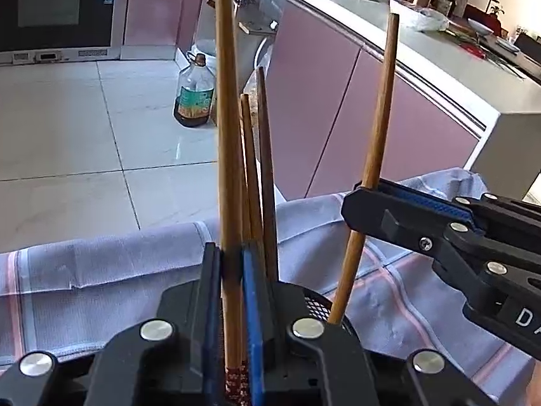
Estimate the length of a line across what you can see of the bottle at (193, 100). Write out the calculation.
Real span ≈ 34.5 cm
Opposite edges: (190, 126), (201, 53)
Span in the image = √((201 - 190)² + (126 - 53)²) = 74 px
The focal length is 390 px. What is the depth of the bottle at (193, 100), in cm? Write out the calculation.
Depth = focal length · real span / span in the image = 390 · 34.5 / 74 = 181.8 cm
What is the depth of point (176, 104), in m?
1.827
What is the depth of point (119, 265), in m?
0.302
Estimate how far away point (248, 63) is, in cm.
174.9
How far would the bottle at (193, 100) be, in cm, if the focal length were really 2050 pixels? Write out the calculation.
Depth = focal length · real span / span in the image = 2050 · 34.5 / 74 = 955.7 cm
